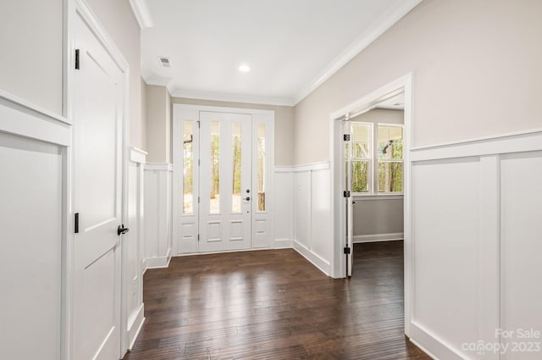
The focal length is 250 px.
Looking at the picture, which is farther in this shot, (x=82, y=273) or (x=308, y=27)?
(x=308, y=27)

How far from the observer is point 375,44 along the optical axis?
8.06 ft

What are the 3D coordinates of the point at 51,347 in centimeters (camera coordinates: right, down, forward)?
(-87, 66, 100)

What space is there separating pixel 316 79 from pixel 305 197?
1829 mm

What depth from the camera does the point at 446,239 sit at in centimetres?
175

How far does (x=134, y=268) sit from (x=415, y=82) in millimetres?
2742

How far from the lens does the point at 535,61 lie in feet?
4.21

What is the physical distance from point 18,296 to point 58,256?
0.25 meters

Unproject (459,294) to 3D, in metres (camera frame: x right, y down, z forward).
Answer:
(1.23, 0.75, 1.66)

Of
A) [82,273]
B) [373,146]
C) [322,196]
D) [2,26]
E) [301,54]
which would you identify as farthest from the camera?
[373,146]

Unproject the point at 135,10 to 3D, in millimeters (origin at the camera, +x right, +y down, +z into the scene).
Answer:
(-1114, -1397, 2098)

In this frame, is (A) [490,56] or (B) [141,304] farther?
(B) [141,304]

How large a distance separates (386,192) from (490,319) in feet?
13.2

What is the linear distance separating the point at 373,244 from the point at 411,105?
143 inches

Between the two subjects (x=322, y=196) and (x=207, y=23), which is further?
(x=322, y=196)

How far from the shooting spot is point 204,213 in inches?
171

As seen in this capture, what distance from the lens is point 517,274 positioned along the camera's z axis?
4.44ft

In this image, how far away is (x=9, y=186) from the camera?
79cm

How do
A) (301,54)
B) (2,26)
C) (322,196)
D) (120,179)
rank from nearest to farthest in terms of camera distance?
1. (2,26)
2. (120,179)
3. (301,54)
4. (322,196)

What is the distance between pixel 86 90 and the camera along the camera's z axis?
4.27 feet

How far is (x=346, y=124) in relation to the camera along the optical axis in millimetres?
3328

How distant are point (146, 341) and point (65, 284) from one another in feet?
4.11

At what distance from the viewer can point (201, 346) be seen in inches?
76.3
